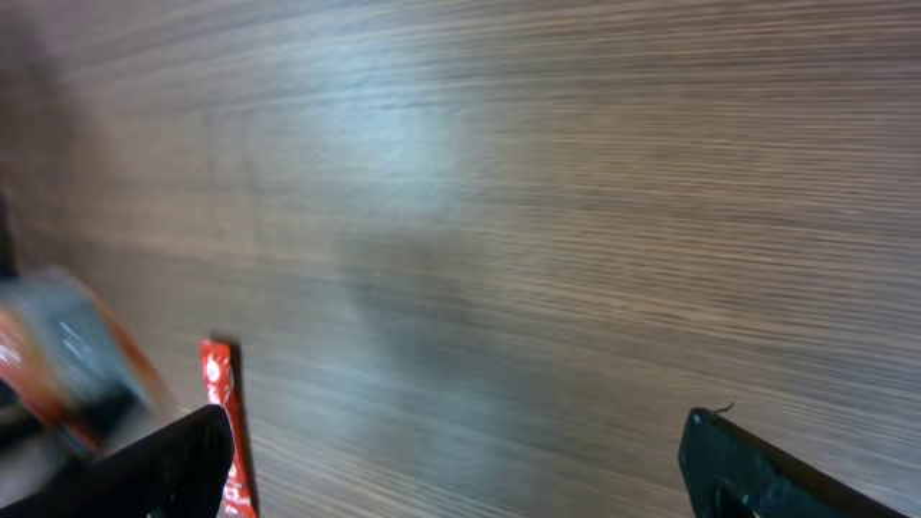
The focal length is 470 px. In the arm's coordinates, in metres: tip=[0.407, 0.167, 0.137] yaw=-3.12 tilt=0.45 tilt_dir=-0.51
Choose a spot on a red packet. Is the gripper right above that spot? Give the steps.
Red packet: at (216, 350)
Going straight down, the gripper lands at: (574, 274)
Offset right in the image: about -0.253 m
Offset up in the image: about -0.084 m
Image right, in the arm's axes = (cos(yaw), sin(yaw)) = (cos(-3.12), sin(-3.12)) = (-1.000, -0.022)
Image up, in the arm's axes = (-sin(yaw), cos(yaw)) = (0.022, -1.000)
Move = offset right * image right + offset up * image up = -0.253 * (-1.000, -0.022) + (-0.084) * (0.022, -1.000) = (0.251, 0.090) m
Goal = tip + move = (0.407, 0.167) + (0.251, 0.090) = (0.658, 0.257) m
Distance to move = sqrt(0.251^2 + 0.090^2) = 0.267 m
Lined up (within 0.02 m)? 0.267 >= 0.02, so no
